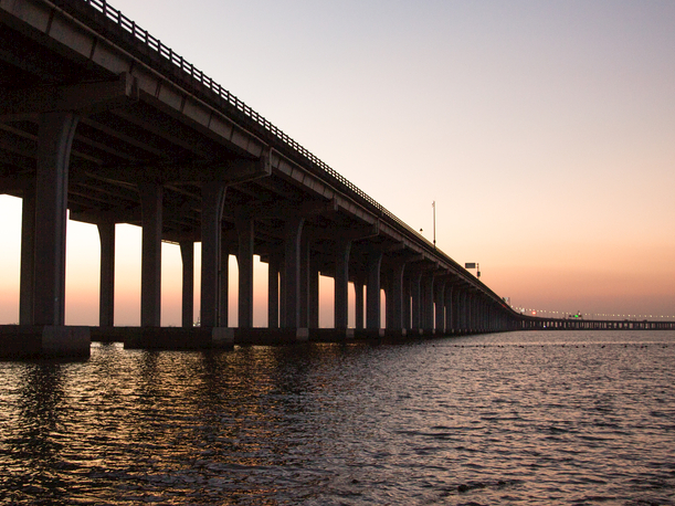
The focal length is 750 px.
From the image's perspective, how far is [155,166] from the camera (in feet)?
177

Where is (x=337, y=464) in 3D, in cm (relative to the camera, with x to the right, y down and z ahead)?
(-1, 337, 1194)

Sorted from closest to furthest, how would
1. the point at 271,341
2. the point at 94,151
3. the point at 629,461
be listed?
the point at 629,461, the point at 94,151, the point at 271,341

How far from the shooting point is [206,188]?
5567 cm

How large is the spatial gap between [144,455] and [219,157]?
43901mm

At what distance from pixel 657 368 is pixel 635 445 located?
111ft

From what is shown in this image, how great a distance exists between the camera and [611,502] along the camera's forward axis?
10.5 meters

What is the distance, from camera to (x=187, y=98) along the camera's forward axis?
43.2 metres

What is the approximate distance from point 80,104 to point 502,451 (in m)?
29.3

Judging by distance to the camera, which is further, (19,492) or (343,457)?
(343,457)

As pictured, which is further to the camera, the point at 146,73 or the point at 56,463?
the point at 146,73

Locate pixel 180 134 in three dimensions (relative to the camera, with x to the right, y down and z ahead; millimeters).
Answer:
(-10199, -7715, 47980)

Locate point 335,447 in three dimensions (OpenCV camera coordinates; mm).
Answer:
(-54, 3516, 13532)

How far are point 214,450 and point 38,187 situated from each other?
28.3 meters

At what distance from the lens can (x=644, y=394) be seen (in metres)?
27.8

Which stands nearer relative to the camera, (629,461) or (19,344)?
(629,461)

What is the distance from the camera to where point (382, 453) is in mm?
13207

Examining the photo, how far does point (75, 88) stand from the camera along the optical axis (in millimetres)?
36380

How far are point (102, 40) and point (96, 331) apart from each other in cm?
4217

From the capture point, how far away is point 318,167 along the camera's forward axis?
6847cm

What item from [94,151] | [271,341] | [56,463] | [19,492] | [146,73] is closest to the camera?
[19,492]

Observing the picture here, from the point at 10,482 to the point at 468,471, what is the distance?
692 centimetres

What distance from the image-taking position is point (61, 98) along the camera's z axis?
36354mm
